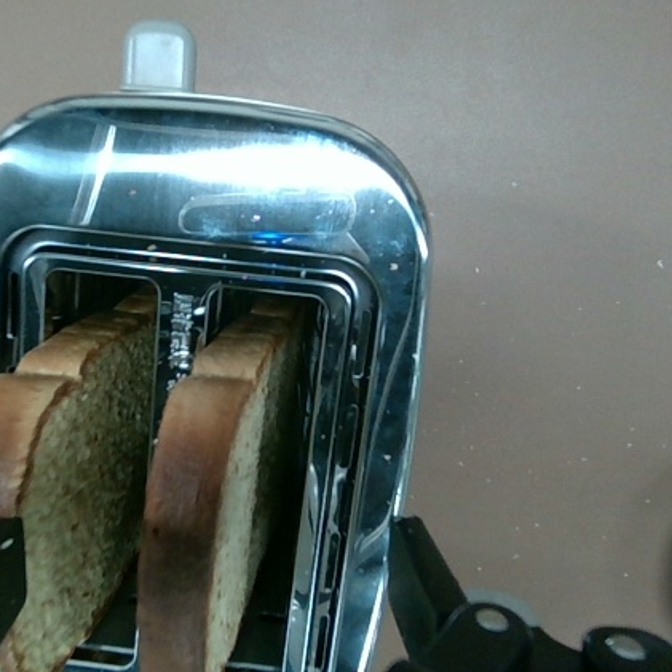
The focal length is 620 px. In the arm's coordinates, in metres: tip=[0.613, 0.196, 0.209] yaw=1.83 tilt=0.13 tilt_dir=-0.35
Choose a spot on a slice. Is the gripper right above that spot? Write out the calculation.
Slice: pixel (56, 439)
Spot straight below the gripper: (208, 529)
Offset right in the picture ≈ -0.044 m
Offset up in the picture ≈ 0.021 m
Picture right, in the arm's axes = (cos(yaw), sin(yaw)) = (cos(1.83), sin(1.83)) = (-0.256, 0.967)
Picture up, in the arm's axes = (-sin(yaw), cos(yaw)) = (-0.967, -0.256)
Move = offset right × picture right + offset up × picture up = -0.044 × (-0.256, 0.967) + 0.021 × (-0.967, -0.256) = (-0.009, -0.048) m
New position = tip + move = (0.613, 0.196) + (-0.009, -0.048) = (0.604, 0.148) m
Distance to move = √((-0.009)² + (-0.048)²) = 0.049 m
Lined up (within 0.02 m)? 0.049 ≥ 0.02, so no
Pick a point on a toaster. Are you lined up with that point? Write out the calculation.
Toaster: pixel (222, 201)
Spot straight below the gripper: (208, 529)
Offset right in the picture ≈ 0.002 m
Offset up in the picture ≈ 0.085 m
Picture right, in the arm's axes = (cos(yaw), sin(yaw)) = (cos(1.83), sin(1.83)) = (-0.256, 0.967)
Picture up, in the arm's axes = (-sin(yaw), cos(yaw)) = (-0.967, -0.256)
Move = offset right × picture right + offset up × picture up = 0.002 × (-0.256, 0.967) + 0.085 × (-0.967, -0.256) = (-0.083, -0.020) m
New position = tip + move = (0.613, 0.196) + (-0.083, -0.020) = (0.530, 0.176) m
Distance to move = √((-0.083)² + (-0.020)²) = 0.085 m
Lined up (within 0.02 m)? 0.085 ≥ 0.02, so no
